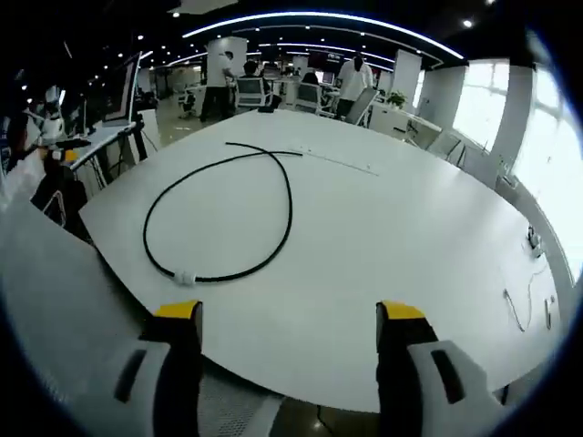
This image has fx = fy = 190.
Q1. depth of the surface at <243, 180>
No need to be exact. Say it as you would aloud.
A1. Seventeen inches.

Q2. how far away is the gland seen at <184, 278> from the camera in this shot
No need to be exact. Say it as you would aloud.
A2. Ten inches.

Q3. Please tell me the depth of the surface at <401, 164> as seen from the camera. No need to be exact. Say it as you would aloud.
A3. Twenty-one inches.

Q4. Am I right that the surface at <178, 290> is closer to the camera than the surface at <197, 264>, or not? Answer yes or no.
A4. Yes.

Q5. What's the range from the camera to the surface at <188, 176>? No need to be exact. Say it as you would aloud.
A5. Eighteen inches.

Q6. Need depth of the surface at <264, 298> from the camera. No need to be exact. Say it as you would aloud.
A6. Nine inches.

